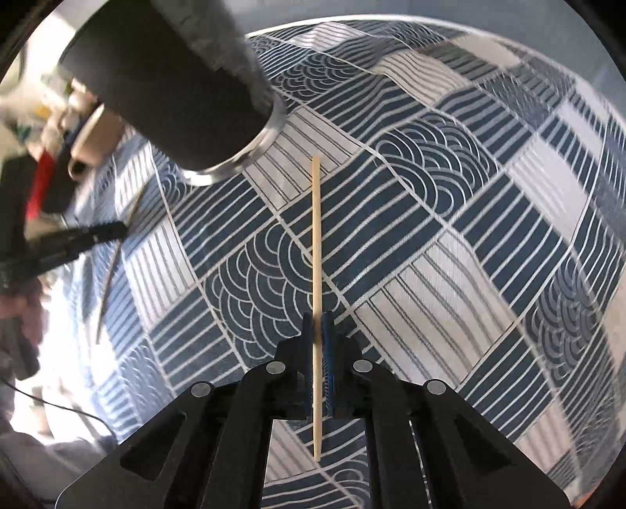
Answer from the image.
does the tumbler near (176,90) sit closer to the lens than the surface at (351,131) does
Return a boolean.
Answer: True
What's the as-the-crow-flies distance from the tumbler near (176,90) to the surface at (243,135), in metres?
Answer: 0.065 metres.
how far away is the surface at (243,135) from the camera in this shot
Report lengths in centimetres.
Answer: 15.4 centimetres.
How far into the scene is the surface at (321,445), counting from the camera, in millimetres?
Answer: 115 millimetres.
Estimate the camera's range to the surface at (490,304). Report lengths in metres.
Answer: 0.110 metres.
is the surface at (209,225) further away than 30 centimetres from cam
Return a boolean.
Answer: False
